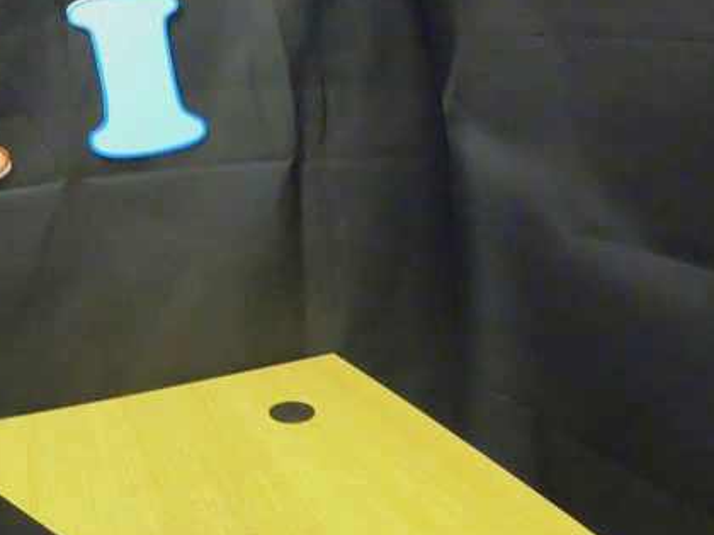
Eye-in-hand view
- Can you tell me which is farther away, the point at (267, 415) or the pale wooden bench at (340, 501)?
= point at (267, 415)
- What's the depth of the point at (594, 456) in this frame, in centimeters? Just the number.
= 81.9
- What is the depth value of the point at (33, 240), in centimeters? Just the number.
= 66.5
